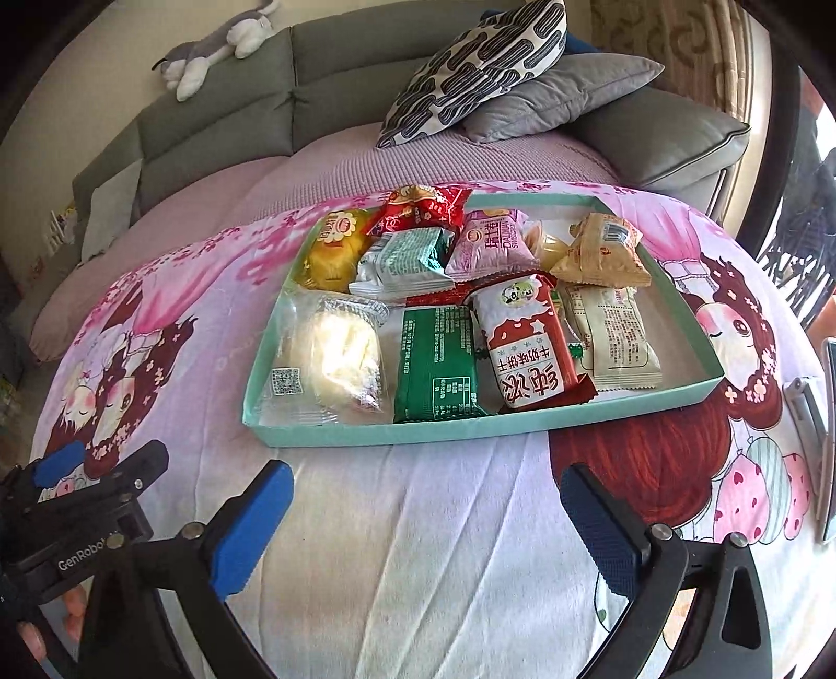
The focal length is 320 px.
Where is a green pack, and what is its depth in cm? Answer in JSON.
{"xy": [437, 375], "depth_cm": 16.3}
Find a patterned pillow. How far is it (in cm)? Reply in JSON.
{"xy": [448, 93], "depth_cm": 37.0}
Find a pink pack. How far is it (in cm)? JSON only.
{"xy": [489, 246], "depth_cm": 20.6}
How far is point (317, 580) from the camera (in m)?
0.13
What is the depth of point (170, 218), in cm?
58.1
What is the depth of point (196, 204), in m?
0.59
